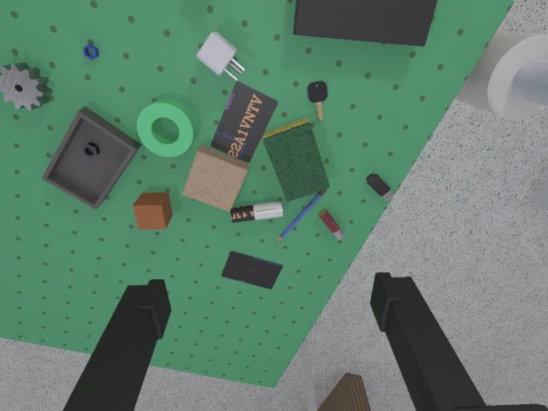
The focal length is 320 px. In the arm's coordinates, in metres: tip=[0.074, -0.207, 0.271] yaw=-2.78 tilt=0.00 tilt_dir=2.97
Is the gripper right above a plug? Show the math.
Plug: pixel (218, 55)
Going straight down, the gripper lands at: (264, 114)
Gap right in the picture ≈ -0.044 m
Gap up in the picture ≈ 0.067 m
Picture right, in the arm's axes = (cos(yaw), sin(yaw)) = (cos(-2.78), sin(-2.78)) = (-0.935, -0.354)
Picture up, in the arm's axes = (-sin(yaw), cos(yaw)) = (0.354, -0.935)
Move = gap right × picture right + gap up × picture up = -0.044 × (-0.935, -0.354) + 0.067 × (0.354, -0.935) = (0.065, -0.047) m
Target = tip + move = (0.074, -0.207) + (0.065, -0.047) = (0.139, -0.254) m
Distance to move = √(0.065² + (-0.047)²) = 0.080 m
Lined up (within 0.02 m)? 0.080 ≥ 0.02, so no
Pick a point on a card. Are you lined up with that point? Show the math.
Card: pixel (243, 122)
Going straight down, the gripper lands at: (264, 114)
Gap right in the picture ≈ -0.026 m
Gap up in the picture ≈ -0.009 m
Picture right, in the arm's axes = (cos(yaw), sin(yaw)) = (cos(-2.78), sin(-2.78)) = (-0.935, -0.354)
Picture up, in the arm's axes = (-sin(yaw), cos(yaw)) = (0.354, -0.935)
Move = gap right × picture right + gap up × picture up = -0.026 × (-0.935, -0.354) + (-0.009) × (0.354, -0.935) = (0.021, 0.018) m
Target = tip + move = (0.074, -0.207) + (0.021, 0.018) = (0.095, -0.189) m
Distance to move = √(0.021² + 0.018²) = 0.028 m
Lined up (within 0.02 m)? 0.028 ≥ 0.02, so no
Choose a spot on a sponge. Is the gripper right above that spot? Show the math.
Sponge: pixel (296, 159)
Going straight down, the gripper lands at: (264, 114)
Gap right in the picture ≈ 0.037 m
Gap up in the picture ≈ -0.049 m
Picture right, in the arm's axes = (cos(yaw), sin(yaw)) = (cos(-2.78), sin(-2.78)) = (-0.935, -0.354)
Picture up, in the arm's axes = (-sin(yaw), cos(yaw)) = (0.354, -0.935)
Move = gap right × picture right + gap up × picture up = 0.037 × (-0.935, -0.354) + (-0.049) × (0.354, -0.935) = (-0.052, 0.033) m
Target = tip + move = (0.074, -0.207) + (-0.052, 0.033) = (0.022, -0.174) m
Distance to move = √((-0.052)² + 0.033²) = 0.062 m
Lined up (within 0.02 m)? 0.062 ≥ 0.02, so no
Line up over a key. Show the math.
Key: pixel (318, 95)
Going straight down, the gripper lands at: (264, 114)
Gap right in the picture ≈ 0.062 m
Gap up in the picture ≈ 0.020 m
Picture right, in the arm's axes = (cos(yaw), sin(yaw)) = (cos(-2.78), sin(-2.78)) = (-0.935, -0.354)
Picture up, in the arm's axes = (-sin(yaw), cos(yaw)) = (0.354, -0.935)
Move = gap right × picture right + gap up × picture up = 0.062 × (-0.935, -0.354) + 0.020 × (0.354, -0.935) = (-0.051, -0.041) m
Target = tip + move = (0.074, -0.207) + (-0.051, -0.041) = (0.023, -0.248) m
Distance to move = √((-0.051)² + (-0.041)²) = 0.065 m
Lined up before moving (within 0.02 m)? 0.065 ≥ 0.02, so no
